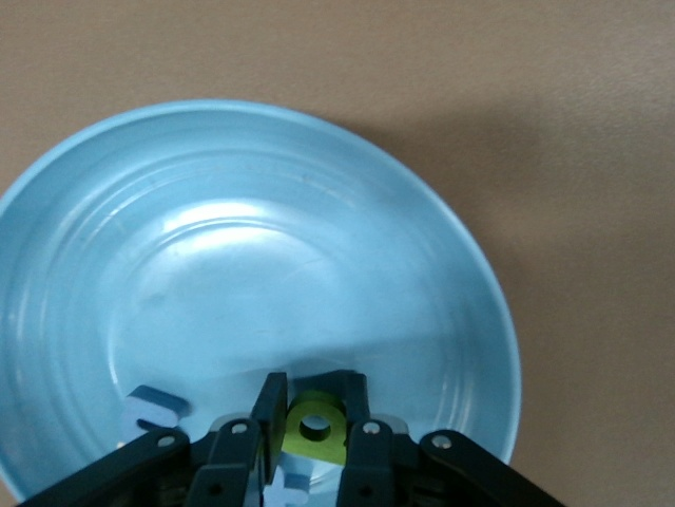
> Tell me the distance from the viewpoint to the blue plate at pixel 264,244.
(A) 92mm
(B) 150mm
(B)
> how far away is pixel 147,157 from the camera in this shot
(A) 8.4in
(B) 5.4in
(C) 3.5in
(B)
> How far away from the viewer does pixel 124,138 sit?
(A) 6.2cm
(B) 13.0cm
(B)
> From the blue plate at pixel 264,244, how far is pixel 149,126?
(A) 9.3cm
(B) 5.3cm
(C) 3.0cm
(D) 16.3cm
(B)
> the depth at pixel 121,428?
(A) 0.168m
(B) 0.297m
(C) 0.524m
(A)
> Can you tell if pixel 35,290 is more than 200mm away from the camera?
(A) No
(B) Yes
(A)
